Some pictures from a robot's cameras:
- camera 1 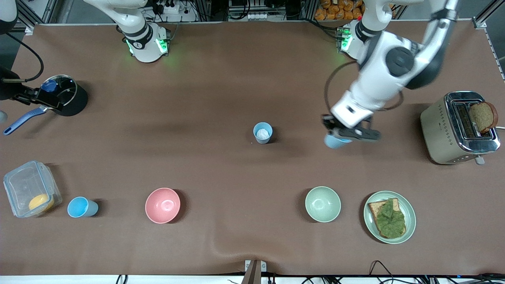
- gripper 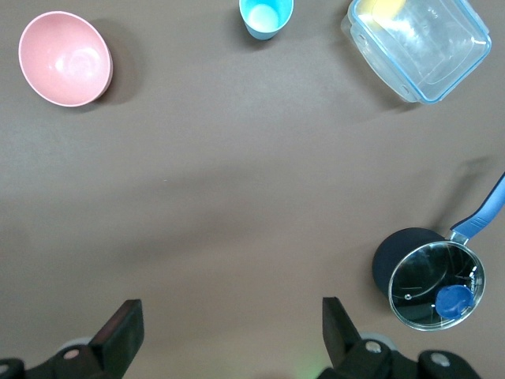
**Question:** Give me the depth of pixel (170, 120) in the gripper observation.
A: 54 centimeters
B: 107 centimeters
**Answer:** A: 54 centimeters

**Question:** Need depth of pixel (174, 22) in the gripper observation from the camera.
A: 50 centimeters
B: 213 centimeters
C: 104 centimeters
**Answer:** A: 50 centimeters

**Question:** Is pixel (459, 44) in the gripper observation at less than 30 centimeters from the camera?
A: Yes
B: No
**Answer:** B: No

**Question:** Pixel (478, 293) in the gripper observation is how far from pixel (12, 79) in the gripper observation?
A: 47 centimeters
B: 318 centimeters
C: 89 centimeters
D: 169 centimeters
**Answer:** C: 89 centimeters

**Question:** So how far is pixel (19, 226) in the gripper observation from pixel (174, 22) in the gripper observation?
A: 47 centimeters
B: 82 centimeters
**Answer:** A: 47 centimeters

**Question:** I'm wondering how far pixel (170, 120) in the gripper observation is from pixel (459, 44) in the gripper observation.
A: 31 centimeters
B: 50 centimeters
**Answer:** B: 50 centimeters

